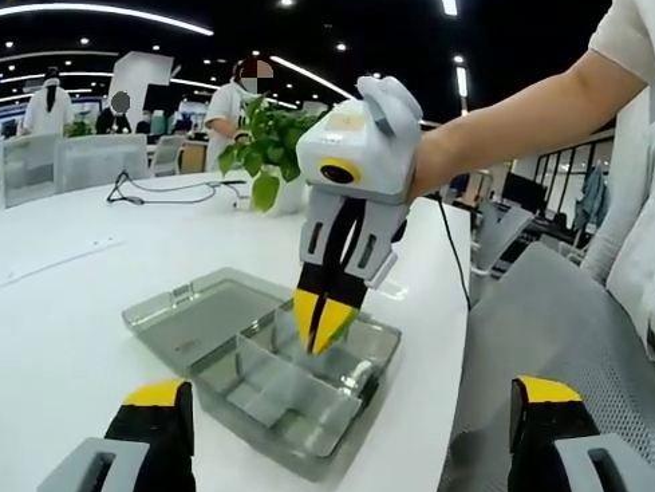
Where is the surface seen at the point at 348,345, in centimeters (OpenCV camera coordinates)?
(2.2, 10.4, 28.3)

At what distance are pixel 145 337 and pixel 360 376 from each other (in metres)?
0.206

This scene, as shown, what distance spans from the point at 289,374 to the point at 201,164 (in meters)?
4.524

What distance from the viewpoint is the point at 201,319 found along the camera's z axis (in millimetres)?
255

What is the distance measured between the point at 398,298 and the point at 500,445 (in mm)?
279

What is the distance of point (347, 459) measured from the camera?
16.3 centimetres

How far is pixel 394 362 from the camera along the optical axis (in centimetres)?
27.8

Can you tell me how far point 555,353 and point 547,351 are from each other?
0.011 m

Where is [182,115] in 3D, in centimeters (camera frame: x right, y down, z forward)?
(-277.9, -247.5, 444.9)

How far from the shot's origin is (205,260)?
0.423 meters

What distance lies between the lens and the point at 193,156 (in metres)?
3.943

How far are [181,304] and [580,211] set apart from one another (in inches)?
126.65

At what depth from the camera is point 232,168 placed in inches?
25.72

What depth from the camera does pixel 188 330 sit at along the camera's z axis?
23.3 centimetres

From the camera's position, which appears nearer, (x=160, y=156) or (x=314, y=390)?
(x=314, y=390)

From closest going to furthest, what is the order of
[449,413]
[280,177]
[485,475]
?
[485,475] → [449,413] → [280,177]

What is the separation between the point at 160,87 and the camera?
2.753 meters

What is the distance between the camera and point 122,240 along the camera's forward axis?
0.427 metres

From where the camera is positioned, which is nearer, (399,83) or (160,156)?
(399,83)

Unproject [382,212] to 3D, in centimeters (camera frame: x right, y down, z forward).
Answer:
(4.0, -2.5, 20.4)

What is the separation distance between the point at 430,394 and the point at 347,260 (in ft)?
0.529

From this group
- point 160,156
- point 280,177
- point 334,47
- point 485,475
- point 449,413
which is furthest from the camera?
point 334,47
